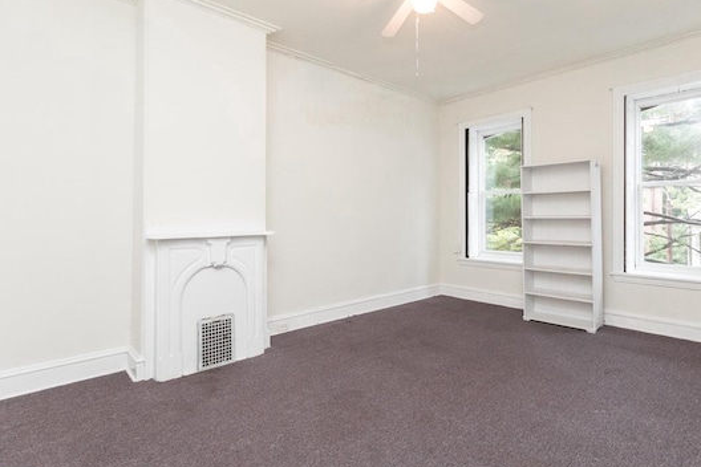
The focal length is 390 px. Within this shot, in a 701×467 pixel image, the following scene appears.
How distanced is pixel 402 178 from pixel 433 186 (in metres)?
0.62

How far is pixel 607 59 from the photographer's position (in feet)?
11.7

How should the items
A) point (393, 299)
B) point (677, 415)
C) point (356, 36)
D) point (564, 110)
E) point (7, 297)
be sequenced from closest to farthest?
point (677, 415) → point (7, 297) → point (356, 36) → point (564, 110) → point (393, 299)

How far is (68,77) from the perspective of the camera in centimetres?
260

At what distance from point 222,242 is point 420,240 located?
2.78m

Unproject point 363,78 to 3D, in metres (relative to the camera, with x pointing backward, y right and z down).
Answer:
(-4.23, 0.15, -1.71)

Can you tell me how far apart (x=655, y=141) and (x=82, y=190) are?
4.73 metres

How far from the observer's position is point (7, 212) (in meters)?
2.45

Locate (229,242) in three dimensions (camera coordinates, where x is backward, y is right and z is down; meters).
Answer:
(-2.93, -0.89, 0.06)

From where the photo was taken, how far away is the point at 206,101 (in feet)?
9.43

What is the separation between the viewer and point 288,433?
2.01 meters

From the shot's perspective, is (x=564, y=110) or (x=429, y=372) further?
(x=564, y=110)

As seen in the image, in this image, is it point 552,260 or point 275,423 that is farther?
point 552,260

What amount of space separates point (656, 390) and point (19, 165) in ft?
13.6

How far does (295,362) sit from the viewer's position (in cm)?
293

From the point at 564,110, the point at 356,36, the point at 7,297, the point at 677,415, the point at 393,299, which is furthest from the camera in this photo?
the point at 393,299

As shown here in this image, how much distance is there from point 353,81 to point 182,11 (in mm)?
1874

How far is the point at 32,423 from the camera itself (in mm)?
2170

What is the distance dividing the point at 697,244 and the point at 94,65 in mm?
4982

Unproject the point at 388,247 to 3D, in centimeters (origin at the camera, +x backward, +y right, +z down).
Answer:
(-460, 46, 16)

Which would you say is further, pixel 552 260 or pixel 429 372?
pixel 552 260

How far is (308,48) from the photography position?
355cm

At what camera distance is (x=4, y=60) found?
2405 mm
